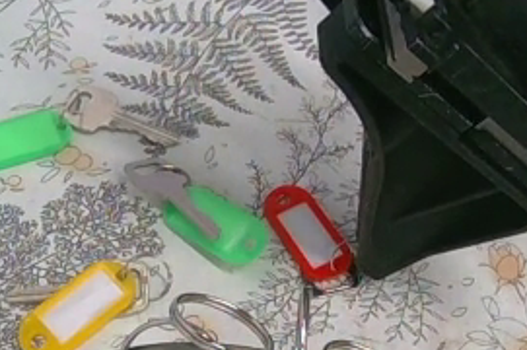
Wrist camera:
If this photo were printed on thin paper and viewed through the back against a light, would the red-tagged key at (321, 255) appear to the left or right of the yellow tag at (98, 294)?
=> left
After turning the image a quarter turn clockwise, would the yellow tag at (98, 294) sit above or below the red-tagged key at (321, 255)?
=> above
